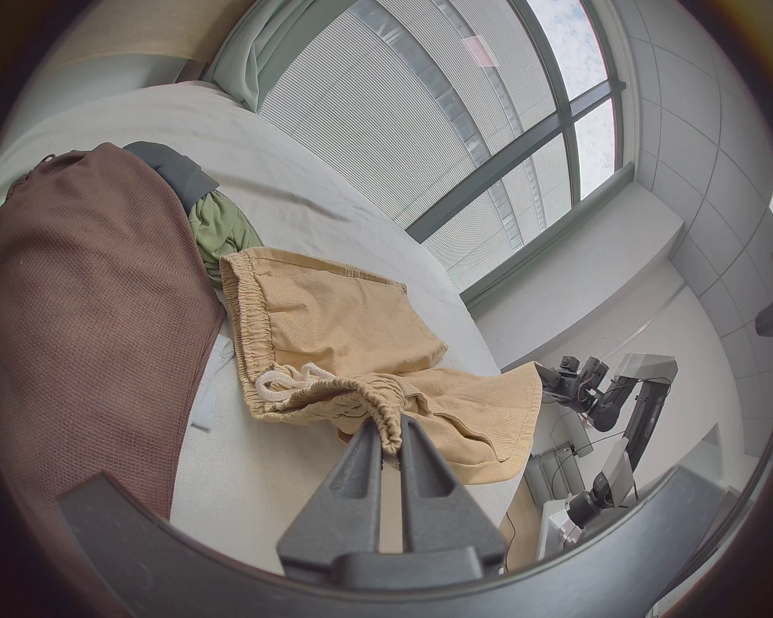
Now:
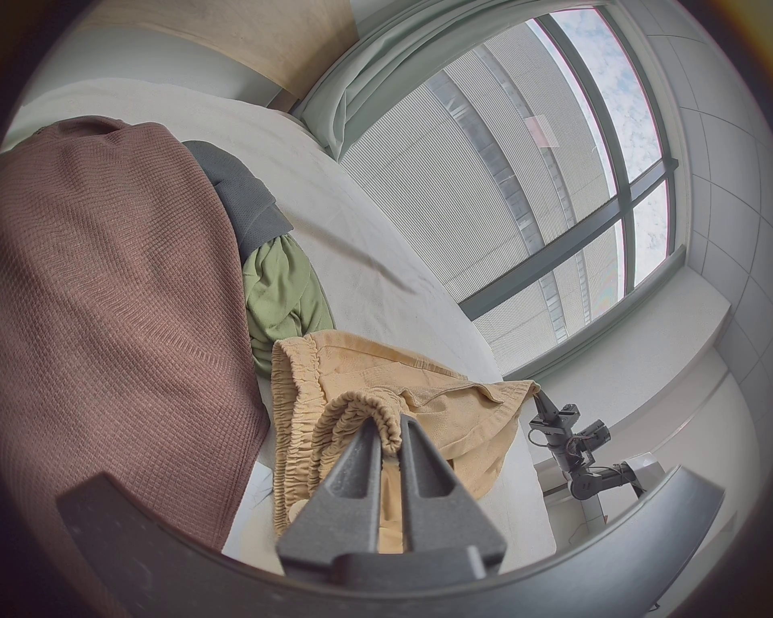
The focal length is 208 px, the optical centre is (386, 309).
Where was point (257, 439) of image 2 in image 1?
[218, 319]
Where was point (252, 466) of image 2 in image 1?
[215, 338]
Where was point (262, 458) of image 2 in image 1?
[223, 331]
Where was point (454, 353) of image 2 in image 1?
[394, 268]
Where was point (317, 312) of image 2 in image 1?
[245, 237]
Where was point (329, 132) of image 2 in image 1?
[242, 87]
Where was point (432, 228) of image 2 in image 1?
[364, 159]
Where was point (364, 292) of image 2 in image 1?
[292, 224]
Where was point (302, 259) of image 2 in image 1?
[229, 204]
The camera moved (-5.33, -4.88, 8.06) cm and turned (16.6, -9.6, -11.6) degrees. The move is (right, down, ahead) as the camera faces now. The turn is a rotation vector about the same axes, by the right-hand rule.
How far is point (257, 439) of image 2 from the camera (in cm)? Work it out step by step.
Match in image 1: (218, 319)
Lens distortion: too large to triangulate
Depth by eye: about 10.4 cm
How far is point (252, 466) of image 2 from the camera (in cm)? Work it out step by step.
Match in image 1: (215, 338)
Lens distortion: too large to triangulate
Depth by eye: about 9.0 cm
